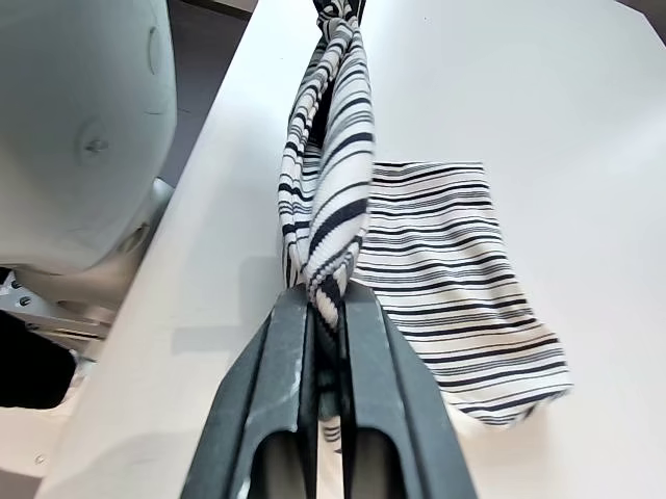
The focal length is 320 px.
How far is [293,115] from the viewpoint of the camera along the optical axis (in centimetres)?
12.3

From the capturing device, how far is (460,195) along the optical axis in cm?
30.3

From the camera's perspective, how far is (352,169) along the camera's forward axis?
8.8 centimetres

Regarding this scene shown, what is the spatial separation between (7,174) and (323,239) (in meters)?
0.13

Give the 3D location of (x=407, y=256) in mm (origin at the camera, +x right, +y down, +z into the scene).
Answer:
(62, -9, 259)

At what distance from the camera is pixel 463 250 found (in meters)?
0.27

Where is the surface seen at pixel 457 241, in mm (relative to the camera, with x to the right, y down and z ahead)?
(110, -22, 277)

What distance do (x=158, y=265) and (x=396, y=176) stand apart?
22.0 centimetres

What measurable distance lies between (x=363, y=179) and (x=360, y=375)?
51 mm

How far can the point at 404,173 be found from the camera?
0.31m

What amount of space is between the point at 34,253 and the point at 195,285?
0.300ft

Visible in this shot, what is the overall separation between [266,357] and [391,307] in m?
0.18

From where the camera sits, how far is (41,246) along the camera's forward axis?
155 mm

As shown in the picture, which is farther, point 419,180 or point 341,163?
point 419,180

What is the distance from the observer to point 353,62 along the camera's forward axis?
12.6 centimetres

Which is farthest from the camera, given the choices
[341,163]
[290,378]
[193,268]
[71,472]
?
[193,268]

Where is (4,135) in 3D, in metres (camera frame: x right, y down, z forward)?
(-0.118, -0.047, 0.111)

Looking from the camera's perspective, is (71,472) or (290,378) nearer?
(290,378)

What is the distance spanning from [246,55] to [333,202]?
35.5 centimetres

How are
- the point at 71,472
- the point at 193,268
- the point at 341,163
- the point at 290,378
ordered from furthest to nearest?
the point at 193,268, the point at 71,472, the point at 341,163, the point at 290,378

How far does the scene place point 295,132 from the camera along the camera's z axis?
117 millimetres

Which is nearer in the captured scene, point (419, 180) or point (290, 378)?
point (290, 378)

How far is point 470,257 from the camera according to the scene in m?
0.27
